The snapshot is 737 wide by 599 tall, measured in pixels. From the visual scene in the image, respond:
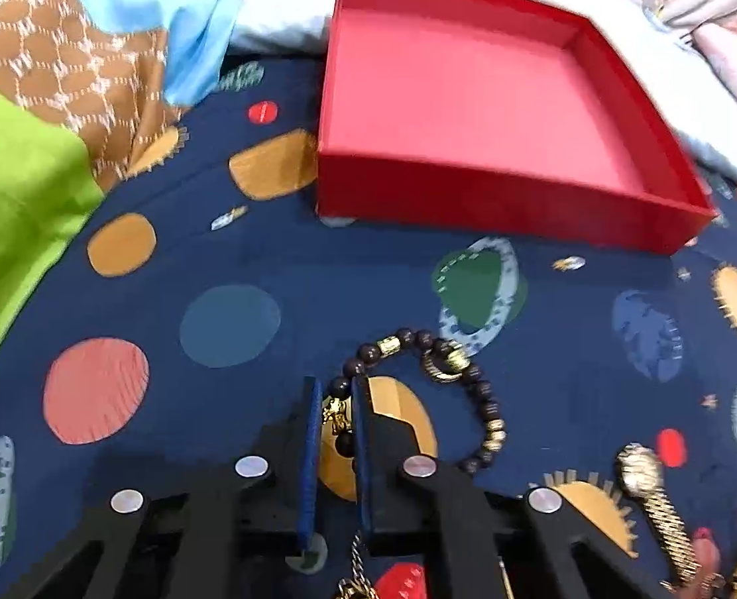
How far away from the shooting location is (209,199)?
0.196 m

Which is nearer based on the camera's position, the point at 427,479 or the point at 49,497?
the point at 427,479

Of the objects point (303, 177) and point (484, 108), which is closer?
point (303, 177)

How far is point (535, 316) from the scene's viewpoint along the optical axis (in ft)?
0.581

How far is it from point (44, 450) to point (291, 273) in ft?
0.426

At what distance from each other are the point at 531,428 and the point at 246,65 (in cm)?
34.2

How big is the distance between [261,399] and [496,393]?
90 millimetres

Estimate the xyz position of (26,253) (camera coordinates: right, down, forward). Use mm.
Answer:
(-172, -21, 151)

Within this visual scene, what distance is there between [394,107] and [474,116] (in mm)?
55

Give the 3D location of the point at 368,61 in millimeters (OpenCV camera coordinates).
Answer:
(3, -173, 262)

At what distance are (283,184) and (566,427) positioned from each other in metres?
0.179

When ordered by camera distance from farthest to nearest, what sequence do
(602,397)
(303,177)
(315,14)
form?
(315,14)
(303,177)
(602,397)

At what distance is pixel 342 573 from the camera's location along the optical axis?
0.357ft

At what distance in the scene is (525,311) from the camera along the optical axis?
0.583 ft

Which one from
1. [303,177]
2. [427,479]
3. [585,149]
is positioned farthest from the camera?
[585,149]

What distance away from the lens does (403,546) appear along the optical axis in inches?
2.52

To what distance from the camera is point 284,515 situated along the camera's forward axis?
0.209ft

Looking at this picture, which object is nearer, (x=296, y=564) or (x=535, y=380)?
(x=296, y=564)

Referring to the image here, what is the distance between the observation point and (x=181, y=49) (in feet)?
0.815

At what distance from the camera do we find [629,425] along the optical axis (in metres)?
0.149

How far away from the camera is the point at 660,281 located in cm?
20.3

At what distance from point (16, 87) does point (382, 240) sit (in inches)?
9.03

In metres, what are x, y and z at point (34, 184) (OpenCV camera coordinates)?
(-0.163, -0.055, 0.145)
